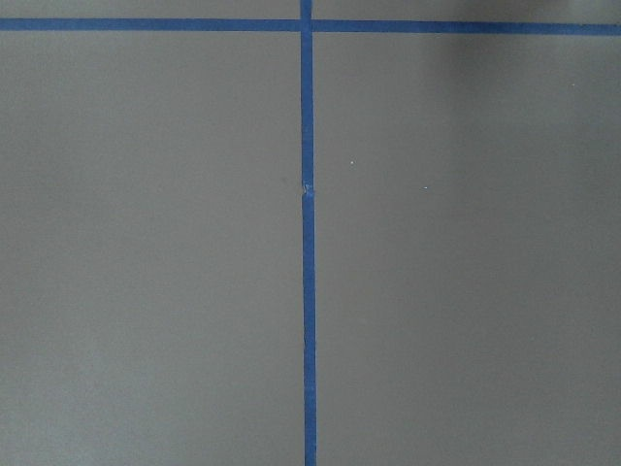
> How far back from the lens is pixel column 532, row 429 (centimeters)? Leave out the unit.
39.2
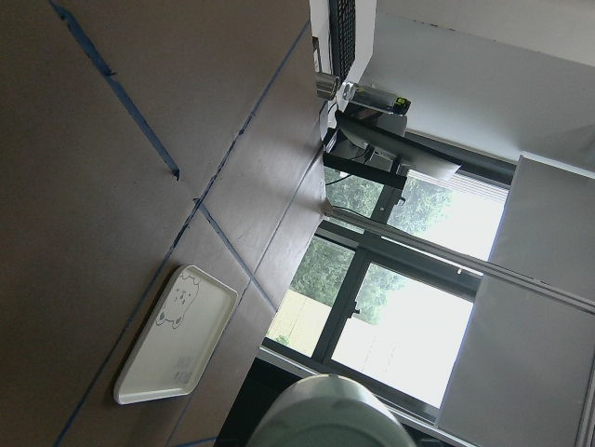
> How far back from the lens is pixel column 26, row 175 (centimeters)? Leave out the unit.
35.4
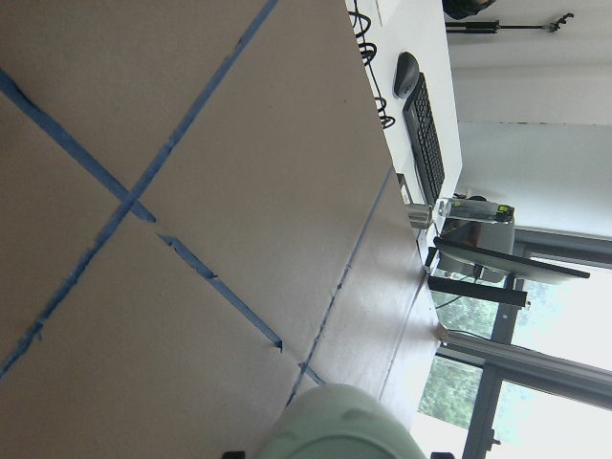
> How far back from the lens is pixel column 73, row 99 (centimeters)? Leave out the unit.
30.6
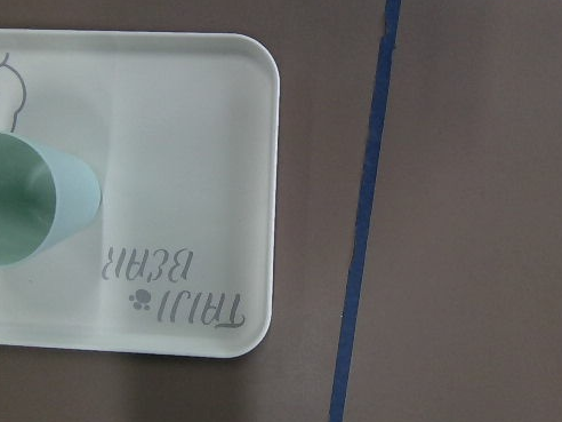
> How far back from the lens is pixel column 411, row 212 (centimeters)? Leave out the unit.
36.6
